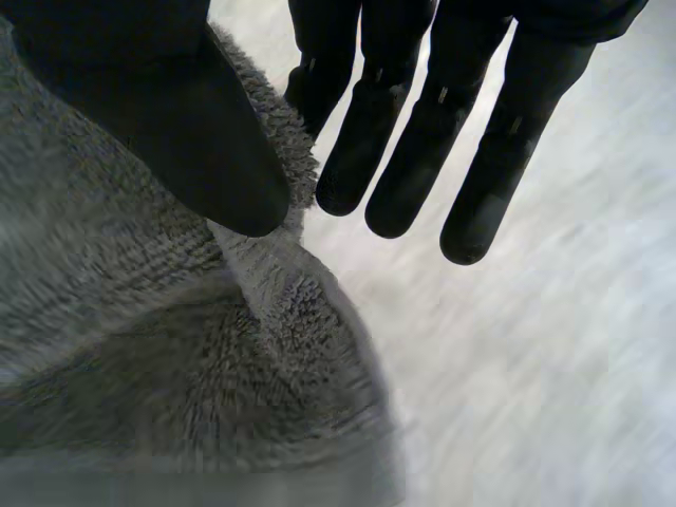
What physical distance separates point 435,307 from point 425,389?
0.279ft

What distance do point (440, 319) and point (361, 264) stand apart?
10.3 centimetres

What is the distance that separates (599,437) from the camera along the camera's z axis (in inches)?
15.81

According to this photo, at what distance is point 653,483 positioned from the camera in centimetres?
38.9

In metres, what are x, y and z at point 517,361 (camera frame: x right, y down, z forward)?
(0.188, 0.115, 0.426)

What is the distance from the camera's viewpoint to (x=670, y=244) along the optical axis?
0.466 meters

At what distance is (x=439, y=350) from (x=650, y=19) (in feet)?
1.840

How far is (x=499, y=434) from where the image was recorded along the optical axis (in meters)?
0.402

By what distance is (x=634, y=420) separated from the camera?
407 millimetres

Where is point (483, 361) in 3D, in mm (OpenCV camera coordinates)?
(153, 115, 426)

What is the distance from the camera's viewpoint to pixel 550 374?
1.382 ft

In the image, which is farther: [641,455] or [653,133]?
[653,133]

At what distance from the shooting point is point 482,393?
0.416m

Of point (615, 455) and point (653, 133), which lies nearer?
point (615, 455)

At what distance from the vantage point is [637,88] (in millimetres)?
535

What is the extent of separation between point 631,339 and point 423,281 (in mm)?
223

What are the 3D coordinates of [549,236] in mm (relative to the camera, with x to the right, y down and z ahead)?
(245, -16, 470)

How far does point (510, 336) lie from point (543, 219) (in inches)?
5.68

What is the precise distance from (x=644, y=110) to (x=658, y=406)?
1.180ft

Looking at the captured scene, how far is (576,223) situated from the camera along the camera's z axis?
47.5cm
